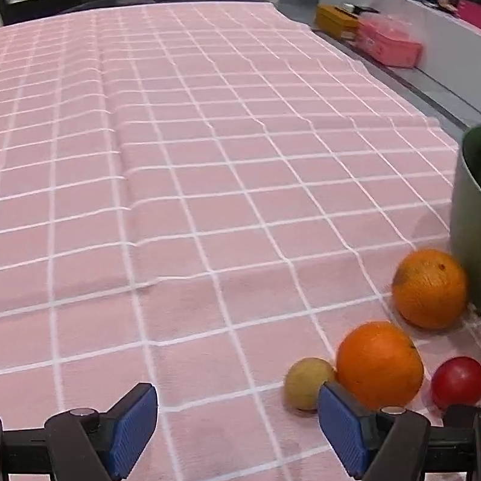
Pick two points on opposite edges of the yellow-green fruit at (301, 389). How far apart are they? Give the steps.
True size ~ 2.6 cm
Edges: (291, 406), (322, 360)
Apparent size = sqrt((322 - 291)**2 + (406 - 360)**2) = 55 px
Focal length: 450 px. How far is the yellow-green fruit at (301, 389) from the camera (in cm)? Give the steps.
Depth = focal length * true size / apparent size = 450 * 2.6 / 55 = 21.3 cm
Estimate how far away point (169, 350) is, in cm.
22.5
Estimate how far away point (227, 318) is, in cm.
24.2
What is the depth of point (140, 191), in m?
0.31
